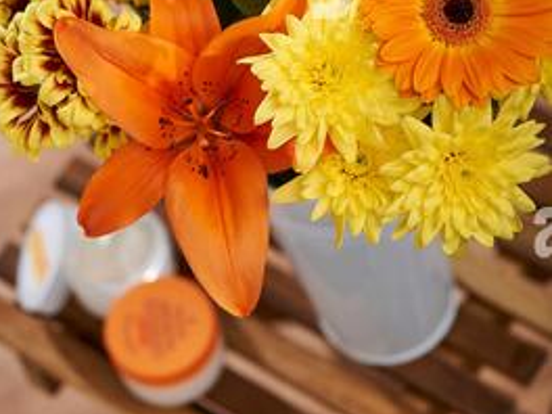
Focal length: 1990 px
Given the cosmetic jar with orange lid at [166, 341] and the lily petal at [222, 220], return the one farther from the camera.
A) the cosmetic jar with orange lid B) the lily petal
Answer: A)
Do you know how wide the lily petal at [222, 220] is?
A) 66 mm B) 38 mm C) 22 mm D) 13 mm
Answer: B)
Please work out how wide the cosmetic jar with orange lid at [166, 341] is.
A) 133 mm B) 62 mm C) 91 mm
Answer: B)
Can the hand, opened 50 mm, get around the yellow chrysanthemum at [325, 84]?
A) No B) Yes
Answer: A)
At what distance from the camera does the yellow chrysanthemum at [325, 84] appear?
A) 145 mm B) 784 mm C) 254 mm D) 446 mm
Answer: B)
